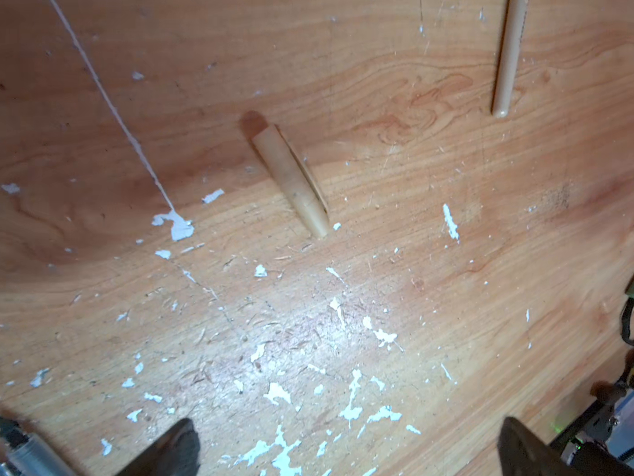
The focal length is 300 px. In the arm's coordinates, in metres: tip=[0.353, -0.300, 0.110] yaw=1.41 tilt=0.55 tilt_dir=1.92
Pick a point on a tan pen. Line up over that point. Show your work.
Tan pen: pixel (507, 76)
Going straight down, the gripper lands at: (269, 327)
Error right in the image ≈ 0.170 m
Error up in the image ≈ 0.143 m
Image right, in the arm's axes = (cos(yaw), sin(yaw)) = (cos(1.41), sin(1.41)) = (0.160, 0.987)
Image up, in the arm's axes = (-sin(yaw), cos(yaw)) = (-0.987, 0.160)
Move = error right * image right + error up * image up = 0.170 * (0.160, 0.987) + 0.143 * (-0.987, 0.160) = (-0.114, 0.191) m
New position = tip + move = (0.353, -0.300) + (-0.114, 0.191) = (0.239, -0.109) m
Length of the move = sqrt((-0.114)^2 + 0.191^2) = 0.222 m
Lined up to begin with (within 0.02 m)? 0.222 >= 0.02, so no
